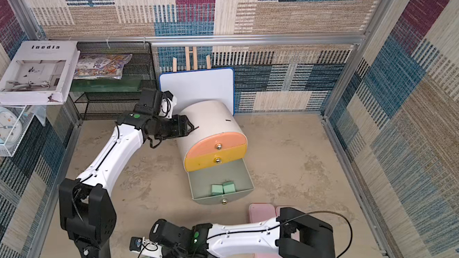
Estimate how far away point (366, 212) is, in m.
0.948
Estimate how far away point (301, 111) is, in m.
1.271
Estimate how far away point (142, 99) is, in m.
0.694
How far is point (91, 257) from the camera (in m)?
0.558
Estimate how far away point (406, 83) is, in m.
0.803
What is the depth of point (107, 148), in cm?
56.7
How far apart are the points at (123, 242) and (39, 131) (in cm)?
51.7
